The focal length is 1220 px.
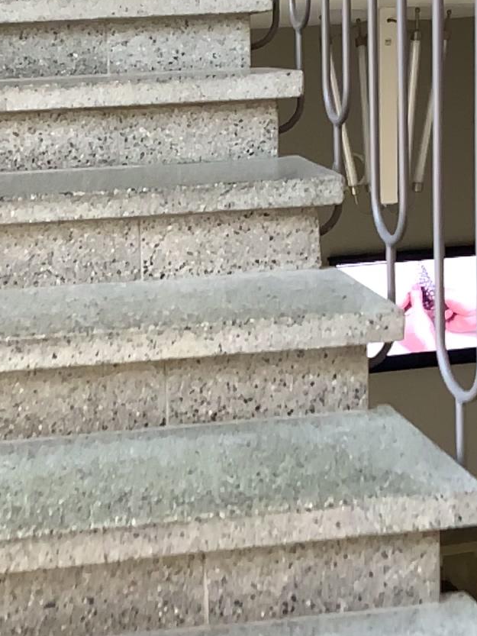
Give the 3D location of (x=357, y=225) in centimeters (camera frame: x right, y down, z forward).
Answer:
(19, -15, 201)

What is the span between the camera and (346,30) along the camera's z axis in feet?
6.96

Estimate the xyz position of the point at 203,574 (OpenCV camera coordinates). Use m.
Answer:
(-0.04, 0.31, 1.51)

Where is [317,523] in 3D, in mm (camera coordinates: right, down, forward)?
(95, 248, 1510)

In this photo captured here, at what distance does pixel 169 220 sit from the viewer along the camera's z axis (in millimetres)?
2016

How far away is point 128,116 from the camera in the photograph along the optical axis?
2.25 meters

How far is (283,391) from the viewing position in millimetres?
1795

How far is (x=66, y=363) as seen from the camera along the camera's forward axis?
1.70 meters

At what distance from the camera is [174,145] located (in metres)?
2.21

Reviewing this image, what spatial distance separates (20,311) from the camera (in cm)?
175

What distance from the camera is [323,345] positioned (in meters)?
1.78

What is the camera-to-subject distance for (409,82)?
5.84ft
